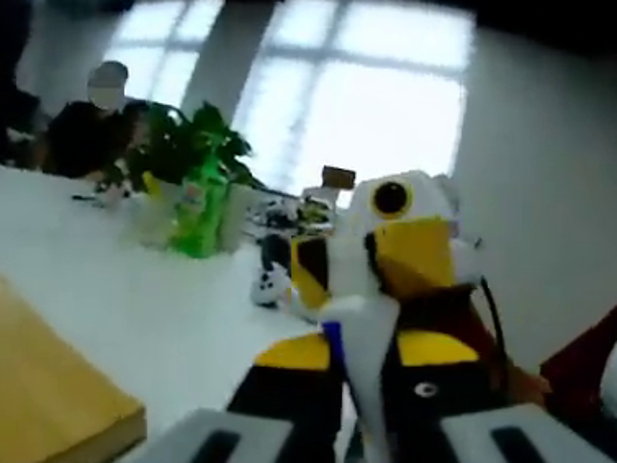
- If I'm looking through this camera, how far away is the surface at x=390, y=144, in feet? A rough figure will do. Write numbers in words.
- seven feet
- Find the real distance, not the image one, between the surface at x=390, y=144 and the surface at x=207, y=167. Report lengths in feet. A rough figure will do. Write numbers in words.
- six feet
- Taking the surface at x=207, y=167 as the reference, how far behind it is the surface at x=573, y=131 in depth, in feet? A rough figure will do. Write numbers in words.
- four feet
- Is the surface at x=319, y=89 located more distant from the camera compared to the surface at x=524, y=126?
- yes
